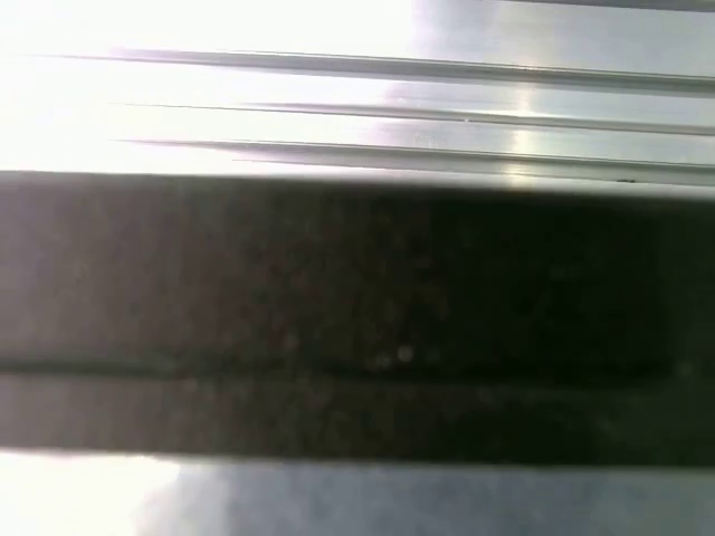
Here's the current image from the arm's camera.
The distance between the lens and the spot at pixel (x=577, y=115) is 19.1 cm.
The image puts the spot at pixel (x=552, y=141) at a depth of 19.2 cm.
Given the spot at pixel (x=187, y=113) and the spot at pixel (x=83, y=489), the farther one from the lens is the spot at pixel (x=187, y=113).
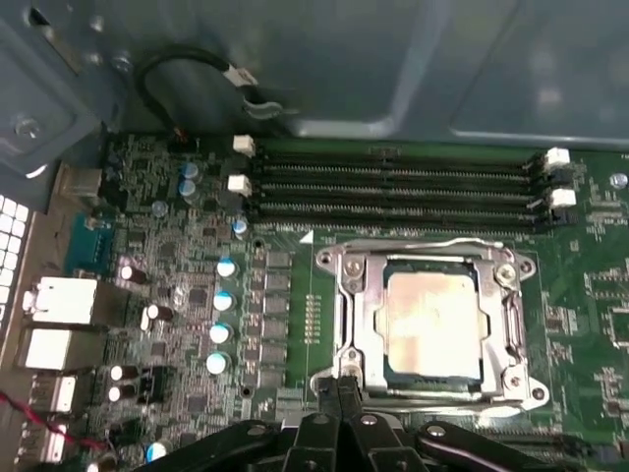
The distance between the lens and the spot at pixel (x=591, y=231) is 18.8 cm.
The image puts the spot at pixel (x=599, y=347) at a depth of 17.3 cm.
Given the spot at pixel (x=435, y=72) and the spot at pixel (x=369, y=147), the farther one from the lens is the spot at pixel (x=369, y=147).
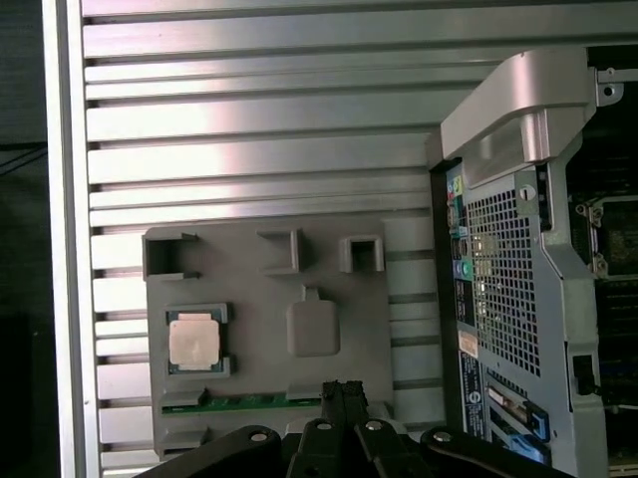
The distance between the lens and the spot at pixel (x=174, y=204) is 36.7 cm.
The image puts the spot at pixel (x=572, y=358) at a depth of 19.8 cm.
Given the spot at pixel (x=493, y=319) and the spot at pixel (x=164, y=320), the farther one from the lens is the spot at pixel (x=164, y=320).
